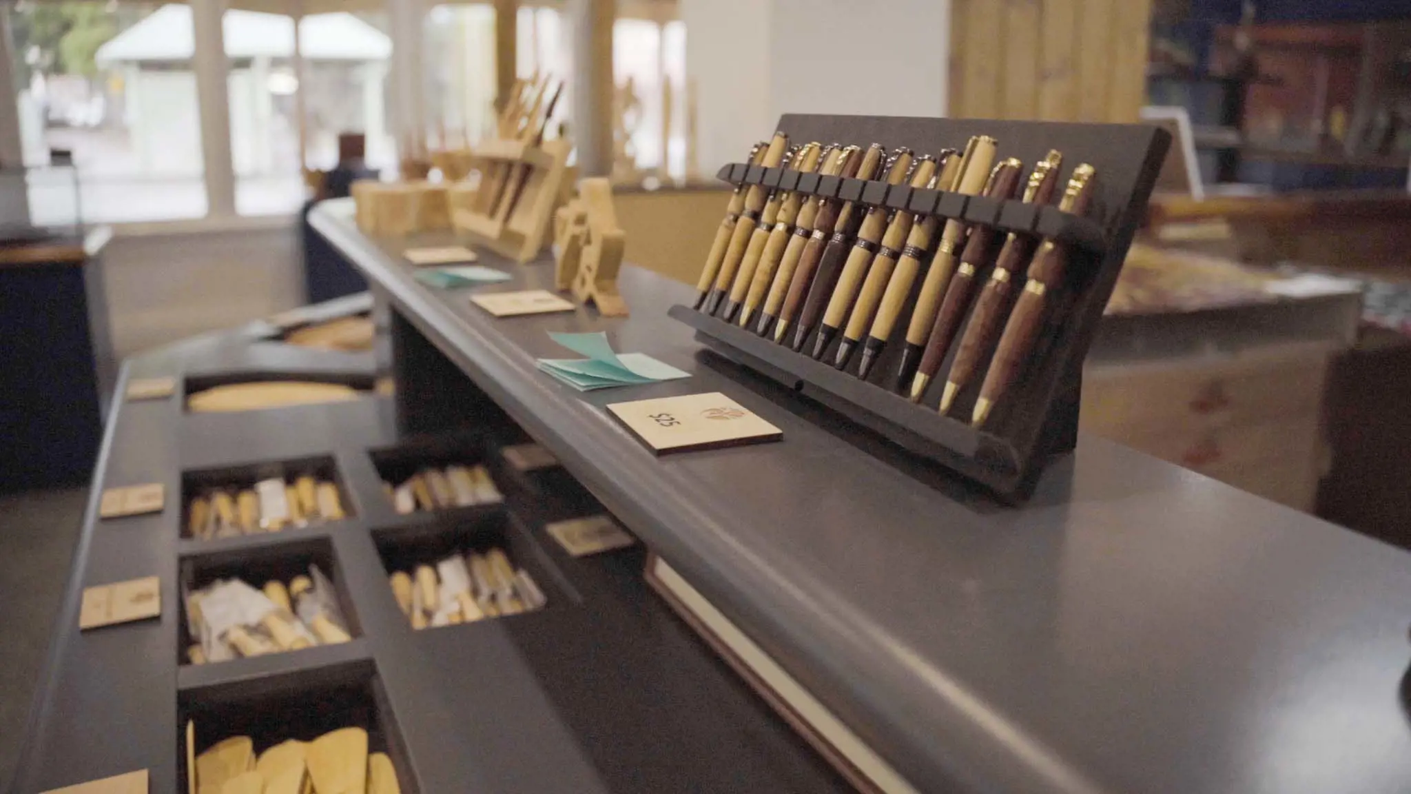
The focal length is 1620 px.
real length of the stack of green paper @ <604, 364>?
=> Around 8.7cm
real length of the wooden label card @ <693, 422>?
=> Around 9.0cm
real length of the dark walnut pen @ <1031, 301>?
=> Around 13.1cm
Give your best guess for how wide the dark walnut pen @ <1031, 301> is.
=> Around 1.2cm
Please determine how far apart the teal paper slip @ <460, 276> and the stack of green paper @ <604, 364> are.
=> Around 34.4cm
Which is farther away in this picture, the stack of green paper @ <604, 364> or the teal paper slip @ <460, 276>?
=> The teal paper slip
